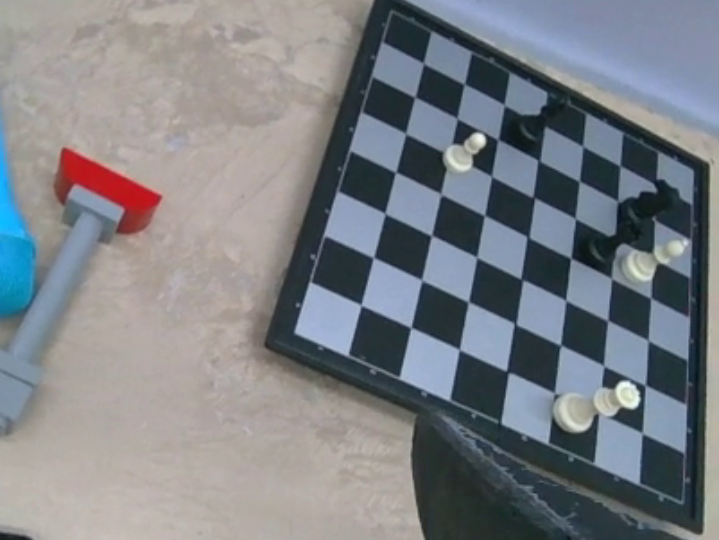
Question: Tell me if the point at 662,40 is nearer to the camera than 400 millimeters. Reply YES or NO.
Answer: NO.

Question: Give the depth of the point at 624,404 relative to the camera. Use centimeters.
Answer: 47.7 centimeters.

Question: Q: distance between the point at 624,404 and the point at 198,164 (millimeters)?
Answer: 298 millimeters.

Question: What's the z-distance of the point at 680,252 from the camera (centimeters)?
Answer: 62.6 centimeters.

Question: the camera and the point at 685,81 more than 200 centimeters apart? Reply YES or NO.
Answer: NO.

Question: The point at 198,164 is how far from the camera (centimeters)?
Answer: 49.3 centimeters.

